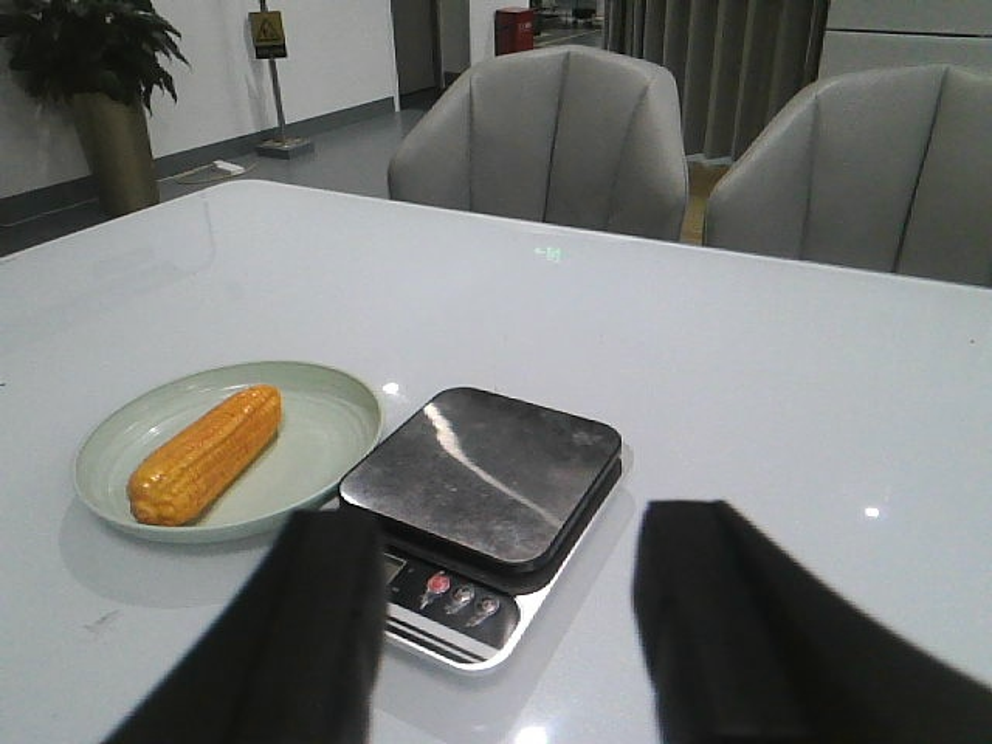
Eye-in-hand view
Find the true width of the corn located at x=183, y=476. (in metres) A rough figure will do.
Best guess: 0.04 metres.
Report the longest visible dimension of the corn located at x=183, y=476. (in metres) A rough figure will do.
Around 0.13 metres long.
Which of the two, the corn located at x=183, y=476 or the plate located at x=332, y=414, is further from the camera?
The plate, by depth.
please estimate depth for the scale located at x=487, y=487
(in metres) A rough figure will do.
The depth is 0.44 metres.
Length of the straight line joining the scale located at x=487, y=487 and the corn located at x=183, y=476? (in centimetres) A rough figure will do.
That's roughly 18 centimetres.
